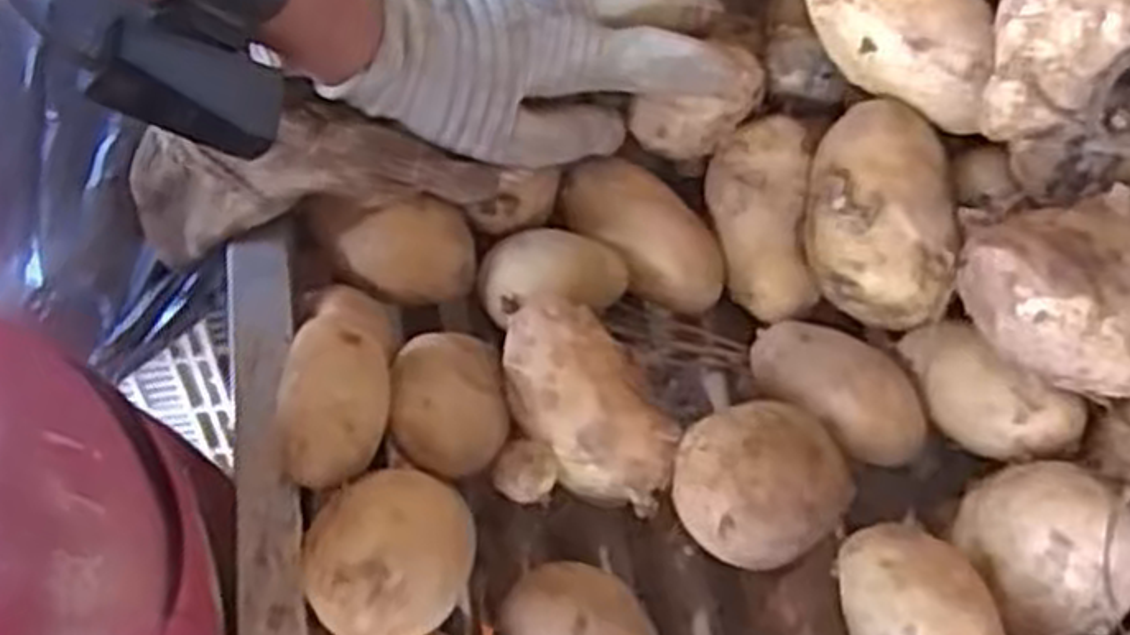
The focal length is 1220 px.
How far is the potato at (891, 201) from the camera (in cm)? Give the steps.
Endpoints: (881, 99), (881, 330)
Actual size ≈ 9.5 cm
Size in pixels = 330 − 99 = 231 px
Depth = focal length × actual size / size in pixels = 1220 × 9.5 / 231 = 50.2 cm
